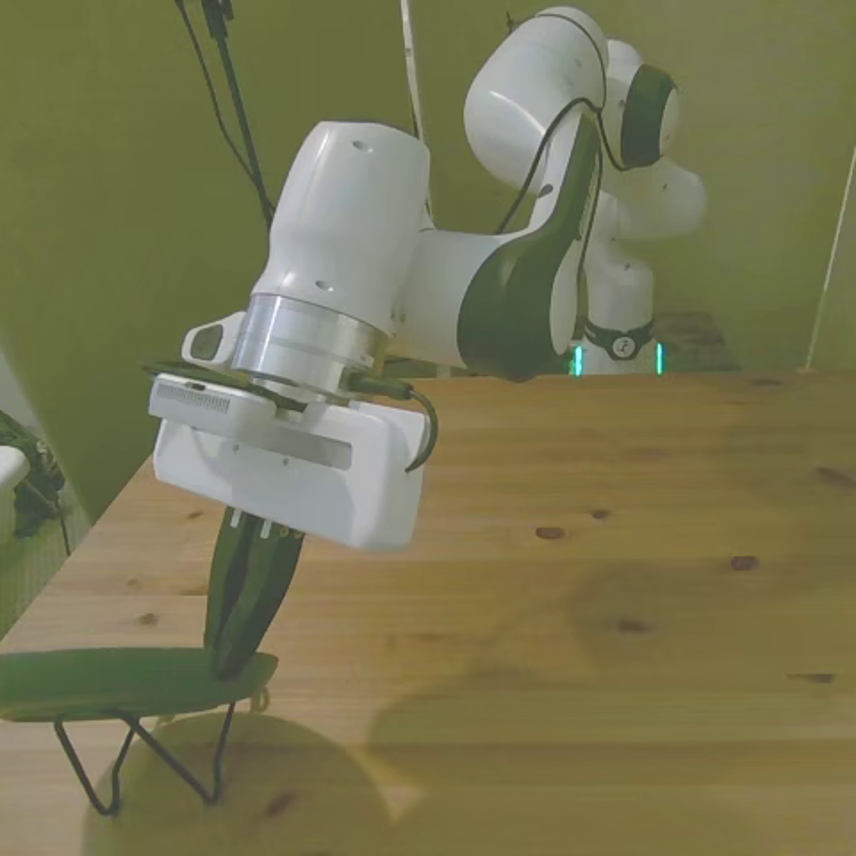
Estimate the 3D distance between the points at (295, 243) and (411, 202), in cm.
7.4
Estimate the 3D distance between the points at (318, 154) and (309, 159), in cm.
0.7
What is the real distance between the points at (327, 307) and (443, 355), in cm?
10.3
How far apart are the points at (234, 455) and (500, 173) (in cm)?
35.0
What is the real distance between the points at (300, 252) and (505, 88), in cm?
27.4
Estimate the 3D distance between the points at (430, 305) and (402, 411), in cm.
10.6
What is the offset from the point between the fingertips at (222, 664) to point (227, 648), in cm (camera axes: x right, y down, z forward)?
0.8, -1.3, -1.2
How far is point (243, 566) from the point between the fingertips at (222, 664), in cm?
6.2
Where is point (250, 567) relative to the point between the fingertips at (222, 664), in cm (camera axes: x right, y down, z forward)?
2.1, -5.9, -1.0
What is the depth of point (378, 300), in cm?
41.3
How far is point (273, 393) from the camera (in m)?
0.397
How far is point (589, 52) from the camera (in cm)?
63.1
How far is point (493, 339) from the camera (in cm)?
44.5
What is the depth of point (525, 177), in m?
0.591
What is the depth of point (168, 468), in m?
0.444
